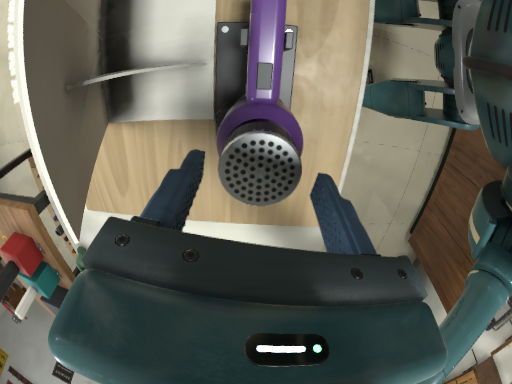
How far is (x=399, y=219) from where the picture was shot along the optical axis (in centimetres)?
148.3

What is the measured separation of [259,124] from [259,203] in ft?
0.19

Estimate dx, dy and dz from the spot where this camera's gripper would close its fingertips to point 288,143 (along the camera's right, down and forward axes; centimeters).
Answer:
(1.8, -1.9, -1.0)

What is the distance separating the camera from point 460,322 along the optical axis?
16.2 centimetres

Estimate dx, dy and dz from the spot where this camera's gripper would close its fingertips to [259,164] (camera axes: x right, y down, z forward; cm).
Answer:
(-0.1, -0.6, -0.2)

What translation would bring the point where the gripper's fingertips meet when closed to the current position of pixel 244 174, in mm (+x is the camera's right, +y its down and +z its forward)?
(-11, 0, 2)

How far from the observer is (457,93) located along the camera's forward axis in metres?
0.33

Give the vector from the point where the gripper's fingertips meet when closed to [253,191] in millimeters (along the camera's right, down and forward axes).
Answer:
(-5, 12, 10)

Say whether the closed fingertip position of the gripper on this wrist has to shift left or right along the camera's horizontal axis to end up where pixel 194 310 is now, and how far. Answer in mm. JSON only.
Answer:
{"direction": "left", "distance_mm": 17}

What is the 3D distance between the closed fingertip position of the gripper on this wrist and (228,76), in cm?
20.7

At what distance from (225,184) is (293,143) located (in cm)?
5.5

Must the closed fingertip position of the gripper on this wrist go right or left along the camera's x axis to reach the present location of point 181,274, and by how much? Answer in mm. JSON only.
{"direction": "left", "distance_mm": 22}

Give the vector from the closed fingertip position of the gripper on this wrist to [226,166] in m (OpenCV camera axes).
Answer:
(-0.023, -0.005, 0.000)

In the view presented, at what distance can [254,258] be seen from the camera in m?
0.06

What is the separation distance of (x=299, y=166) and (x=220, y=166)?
5.3cm

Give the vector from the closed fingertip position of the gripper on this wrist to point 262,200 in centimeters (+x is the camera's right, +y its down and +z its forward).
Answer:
(0.2, 1.8, 1.4)

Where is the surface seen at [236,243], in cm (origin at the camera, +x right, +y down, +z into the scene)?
(-0.6, 1.5, 6.6)

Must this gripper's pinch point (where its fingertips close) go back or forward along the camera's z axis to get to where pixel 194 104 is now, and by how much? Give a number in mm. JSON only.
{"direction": "forward", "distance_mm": 161}

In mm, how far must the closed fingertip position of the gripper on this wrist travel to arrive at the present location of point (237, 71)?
206

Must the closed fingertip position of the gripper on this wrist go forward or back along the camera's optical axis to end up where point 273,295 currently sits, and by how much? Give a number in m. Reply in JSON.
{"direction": "back", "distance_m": 0.099}
